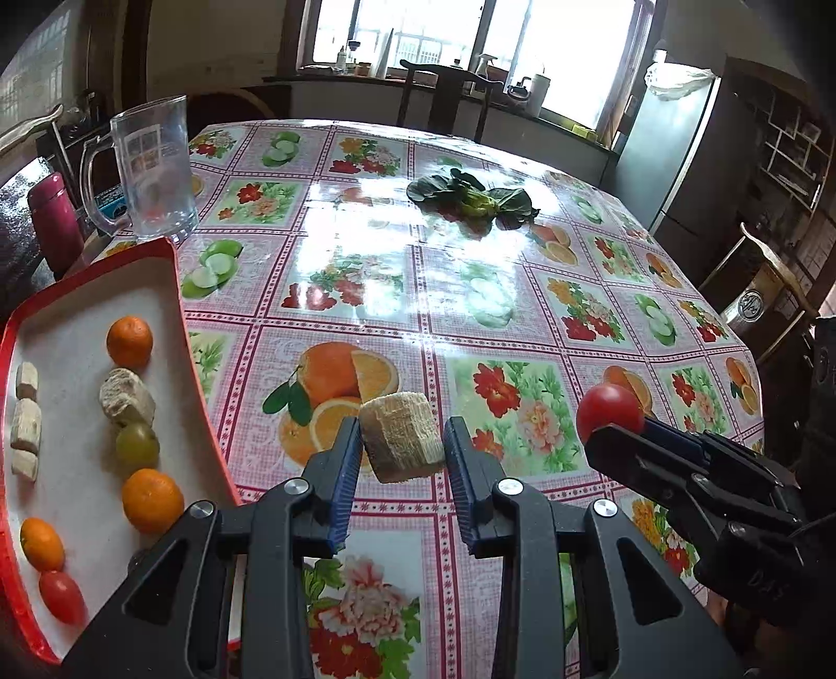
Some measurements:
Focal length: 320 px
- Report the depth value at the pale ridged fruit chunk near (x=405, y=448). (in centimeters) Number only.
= 10.5
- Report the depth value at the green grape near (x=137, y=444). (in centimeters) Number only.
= 12.1
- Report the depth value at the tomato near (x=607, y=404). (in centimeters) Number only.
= 10.6
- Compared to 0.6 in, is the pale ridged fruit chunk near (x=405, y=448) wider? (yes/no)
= Yes.
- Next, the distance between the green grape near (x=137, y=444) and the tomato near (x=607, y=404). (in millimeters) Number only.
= 223
